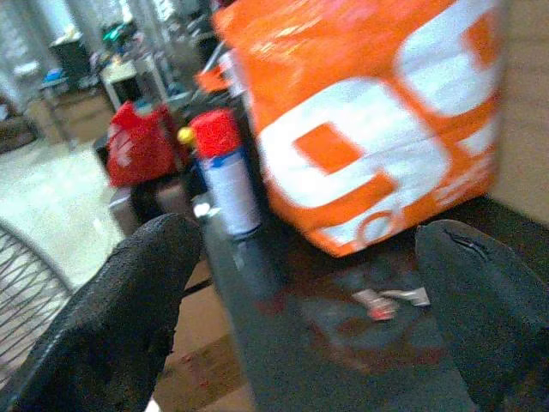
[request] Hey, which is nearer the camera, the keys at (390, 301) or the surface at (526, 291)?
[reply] The surface at (526, 291).
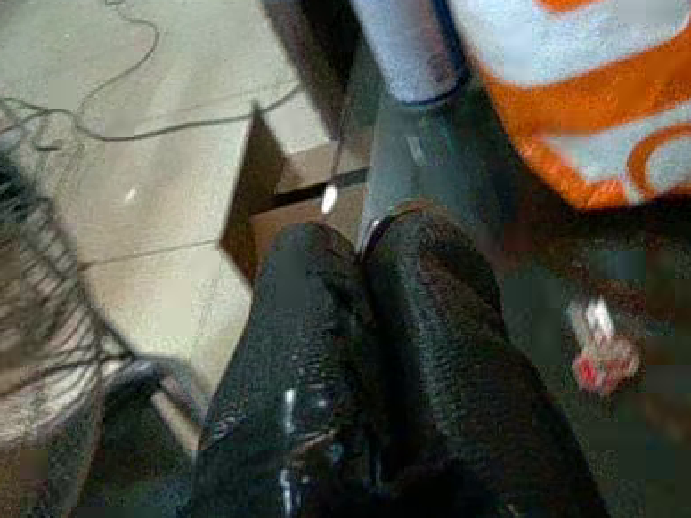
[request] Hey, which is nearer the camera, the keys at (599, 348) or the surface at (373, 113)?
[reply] The keys at (599, 348).
